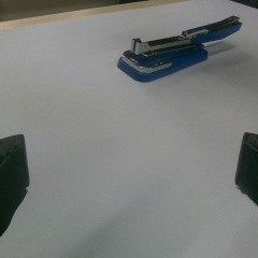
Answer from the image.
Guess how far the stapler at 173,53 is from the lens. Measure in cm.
around 31.0 centimeters
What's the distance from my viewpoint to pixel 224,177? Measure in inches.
around 7.6 inches
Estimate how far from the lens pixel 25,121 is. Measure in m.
around 0.210 meters
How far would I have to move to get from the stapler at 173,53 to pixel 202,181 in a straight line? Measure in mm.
around 186 millimeters
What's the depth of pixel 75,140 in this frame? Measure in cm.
around 20.1 centimeters
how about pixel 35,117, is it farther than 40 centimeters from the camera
nope
